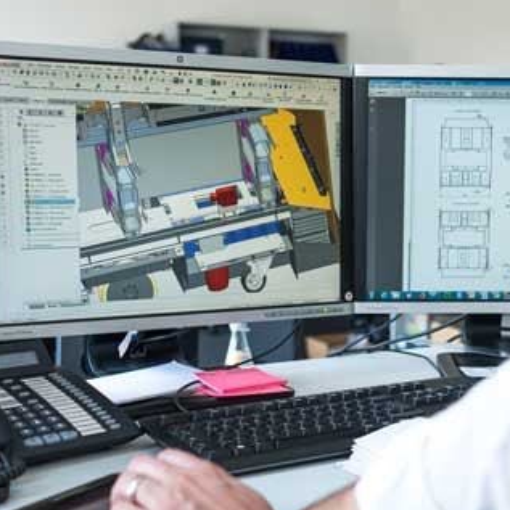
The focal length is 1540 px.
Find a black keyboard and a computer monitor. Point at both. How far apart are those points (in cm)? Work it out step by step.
Black keyboard: at (298, 422), depth ≈ 181.2 cm
Computer monitor: at (153, 190), depth ≈ 197.4 cm
Offset in the image plane ≈ 33.9 cm
Depth offset = 197.4 − 181.2 = 16.2 cm
Straight-line distance = √(offset in the image plane² + depth offset²) = √(33.9² + 16.2²) = 37.6 cm
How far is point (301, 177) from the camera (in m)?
2.086
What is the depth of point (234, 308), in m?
2.058
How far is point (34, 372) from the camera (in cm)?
188.8
